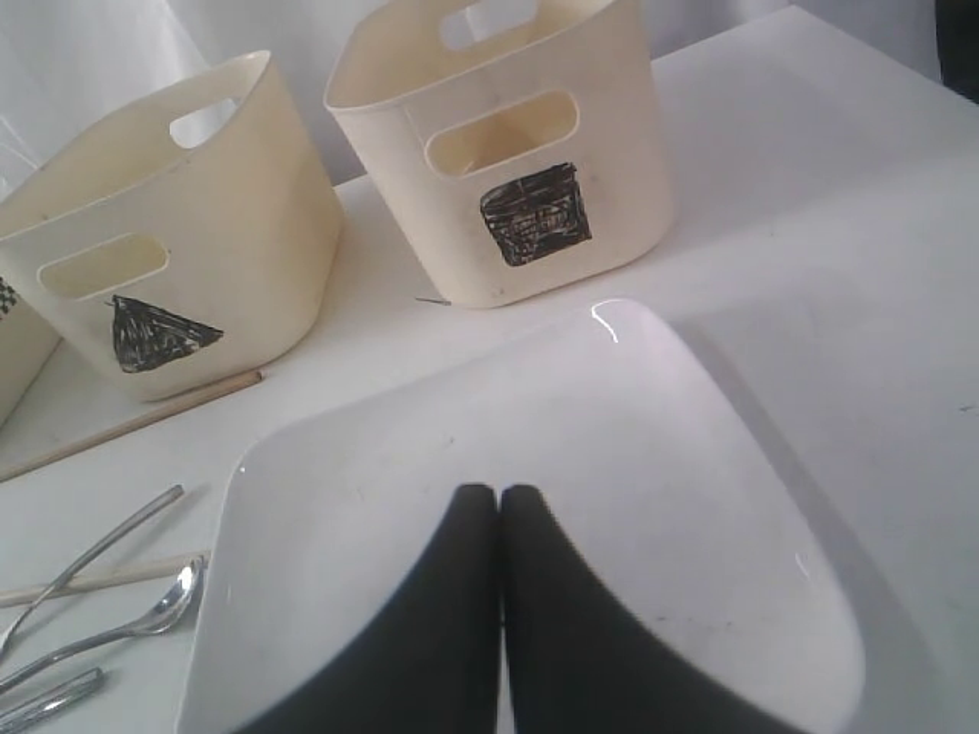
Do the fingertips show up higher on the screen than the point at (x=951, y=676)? yep
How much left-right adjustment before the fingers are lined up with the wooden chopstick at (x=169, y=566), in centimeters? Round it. 16 centimeters to the left
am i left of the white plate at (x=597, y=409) yep
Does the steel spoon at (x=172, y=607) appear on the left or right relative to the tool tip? left
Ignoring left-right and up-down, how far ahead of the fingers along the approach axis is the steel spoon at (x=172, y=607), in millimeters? 200 millimeters
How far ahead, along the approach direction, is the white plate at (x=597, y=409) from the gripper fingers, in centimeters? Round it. 23 centimeters
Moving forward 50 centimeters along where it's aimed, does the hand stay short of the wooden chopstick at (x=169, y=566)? nope
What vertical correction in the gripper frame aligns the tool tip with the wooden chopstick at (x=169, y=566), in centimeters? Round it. 18 centimeters down
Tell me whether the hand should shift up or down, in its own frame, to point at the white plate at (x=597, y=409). down
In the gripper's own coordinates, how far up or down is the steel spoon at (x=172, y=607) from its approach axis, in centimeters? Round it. 18 centimeters down
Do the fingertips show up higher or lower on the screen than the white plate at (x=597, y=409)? lower
